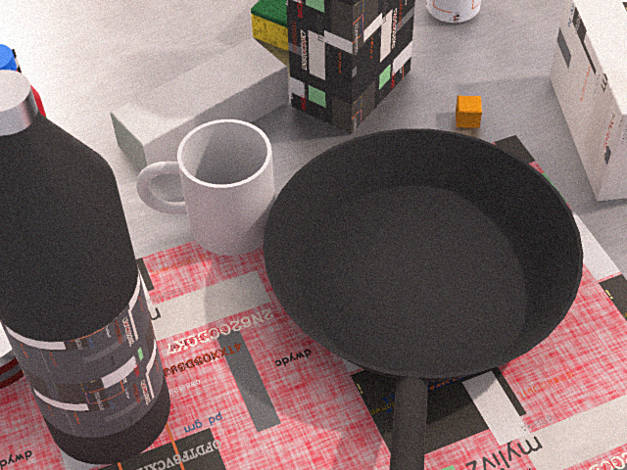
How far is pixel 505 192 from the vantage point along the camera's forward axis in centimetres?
84.4

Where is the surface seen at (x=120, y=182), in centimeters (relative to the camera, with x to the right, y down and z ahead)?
(-16.6, -4.5, 88.8)

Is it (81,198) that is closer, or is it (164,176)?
(81,198)

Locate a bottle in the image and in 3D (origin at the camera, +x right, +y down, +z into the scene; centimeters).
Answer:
(73, 289), at (-13.1, 3.0, 56.7)

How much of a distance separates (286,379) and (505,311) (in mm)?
175

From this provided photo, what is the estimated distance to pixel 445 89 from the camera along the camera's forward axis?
953 mm

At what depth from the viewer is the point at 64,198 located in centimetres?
53.5

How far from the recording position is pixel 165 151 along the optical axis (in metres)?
0.878

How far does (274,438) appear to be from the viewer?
730 mm

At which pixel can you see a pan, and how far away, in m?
(422,261), 0.821 m

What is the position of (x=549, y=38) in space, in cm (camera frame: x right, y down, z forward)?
(22.6, -18.9, 99.5)

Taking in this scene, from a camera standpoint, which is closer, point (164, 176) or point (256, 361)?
point (256, 361)

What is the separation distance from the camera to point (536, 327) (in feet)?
2.489

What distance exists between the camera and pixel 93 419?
0.670m

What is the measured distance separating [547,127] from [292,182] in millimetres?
250

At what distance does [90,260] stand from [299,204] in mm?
292

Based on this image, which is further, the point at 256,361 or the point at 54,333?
the point at 256,361

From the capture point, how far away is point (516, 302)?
2.606ft

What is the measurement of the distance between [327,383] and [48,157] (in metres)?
0.310
